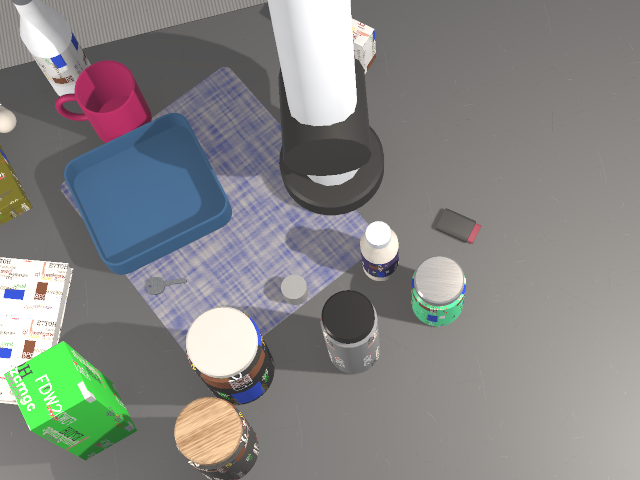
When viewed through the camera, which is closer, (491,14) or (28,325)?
(28,325)

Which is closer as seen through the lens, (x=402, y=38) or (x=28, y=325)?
(x=28, y=325)

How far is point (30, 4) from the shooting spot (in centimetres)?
128.6

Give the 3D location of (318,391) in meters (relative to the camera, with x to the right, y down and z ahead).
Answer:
(-0.002, 0.184, 1.312)

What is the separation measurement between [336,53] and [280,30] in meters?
0.065

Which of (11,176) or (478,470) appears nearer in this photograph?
(478,470)

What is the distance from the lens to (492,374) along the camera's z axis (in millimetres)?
1302

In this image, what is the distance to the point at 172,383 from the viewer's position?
4.360 ft

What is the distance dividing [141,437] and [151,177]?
34.2cm

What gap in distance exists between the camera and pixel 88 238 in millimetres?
1404

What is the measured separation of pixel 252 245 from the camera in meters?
1.383

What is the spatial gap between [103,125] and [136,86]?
6.6 cm

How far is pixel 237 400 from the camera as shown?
1.284 metres

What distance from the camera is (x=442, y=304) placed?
1.244 m

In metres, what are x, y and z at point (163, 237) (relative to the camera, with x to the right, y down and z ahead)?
(-0.202, -0.003, 1.393)

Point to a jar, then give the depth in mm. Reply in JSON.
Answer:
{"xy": [230, 355], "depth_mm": 1182}

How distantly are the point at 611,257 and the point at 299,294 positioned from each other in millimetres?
391

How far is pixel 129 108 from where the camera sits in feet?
4.500
